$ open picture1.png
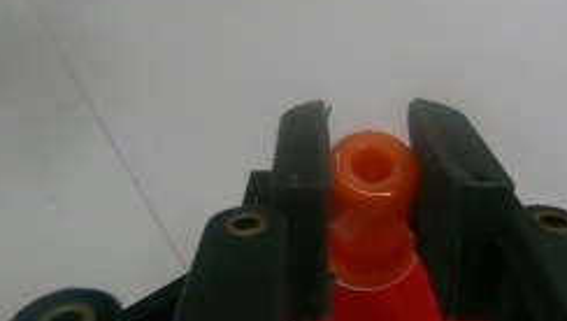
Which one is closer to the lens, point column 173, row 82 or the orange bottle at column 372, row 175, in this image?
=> The orange bottle at column 372, row 175.
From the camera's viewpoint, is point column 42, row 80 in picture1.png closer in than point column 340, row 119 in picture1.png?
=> No.
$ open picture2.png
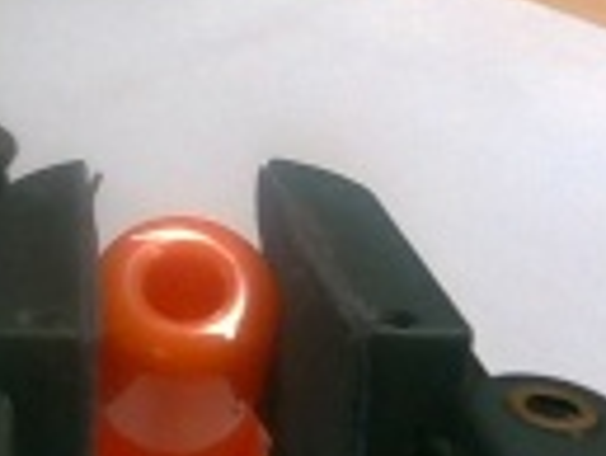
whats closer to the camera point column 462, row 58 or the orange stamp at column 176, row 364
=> The orange stamp at column 176, row 364.
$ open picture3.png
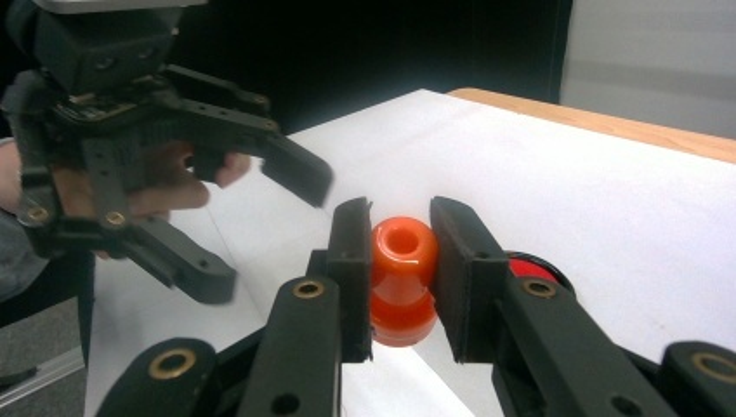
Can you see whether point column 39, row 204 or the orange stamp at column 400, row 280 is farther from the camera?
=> Point column 39, row 204.
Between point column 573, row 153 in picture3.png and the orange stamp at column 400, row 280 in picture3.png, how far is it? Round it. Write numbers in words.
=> Thirty-six centimetres.
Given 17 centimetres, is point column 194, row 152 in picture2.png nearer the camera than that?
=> No.
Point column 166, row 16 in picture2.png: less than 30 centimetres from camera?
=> No.
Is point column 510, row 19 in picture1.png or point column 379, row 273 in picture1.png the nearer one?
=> Point column 379, row 273 in picture1.png.
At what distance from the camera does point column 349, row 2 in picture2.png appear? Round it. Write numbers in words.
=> Fifty-two centimetres.
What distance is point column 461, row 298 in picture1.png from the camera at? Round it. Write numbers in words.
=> Eight centimetres.
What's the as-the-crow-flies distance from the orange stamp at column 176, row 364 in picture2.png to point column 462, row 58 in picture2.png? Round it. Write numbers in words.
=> Forty centimetres.
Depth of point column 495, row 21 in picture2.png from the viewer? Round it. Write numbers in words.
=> Fifty centimetres.
